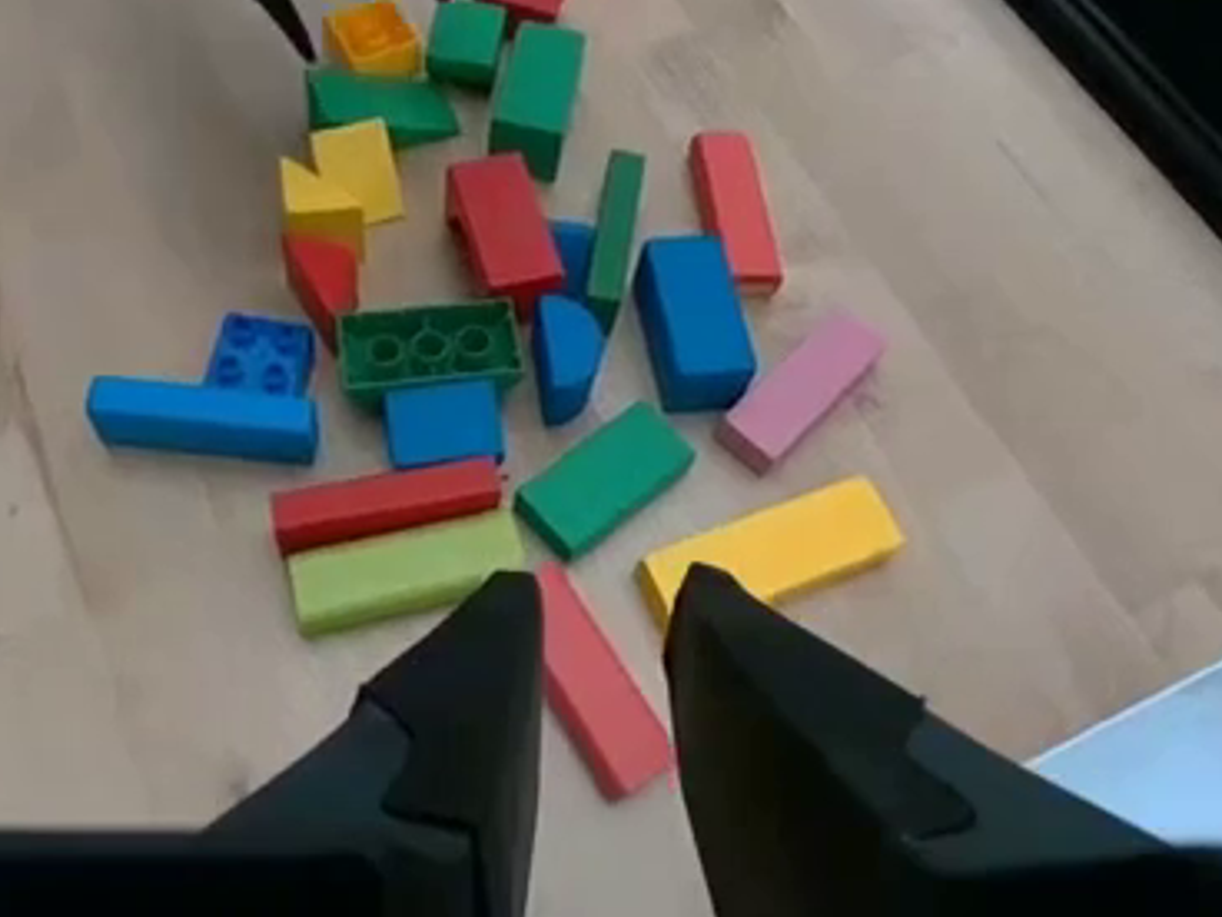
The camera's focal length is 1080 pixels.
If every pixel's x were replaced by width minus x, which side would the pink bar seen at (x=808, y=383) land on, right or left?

left

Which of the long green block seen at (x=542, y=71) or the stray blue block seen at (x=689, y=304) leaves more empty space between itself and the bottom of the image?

the long green block

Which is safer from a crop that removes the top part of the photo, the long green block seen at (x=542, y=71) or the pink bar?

the pink bar

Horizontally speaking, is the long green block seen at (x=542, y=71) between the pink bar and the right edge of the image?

no

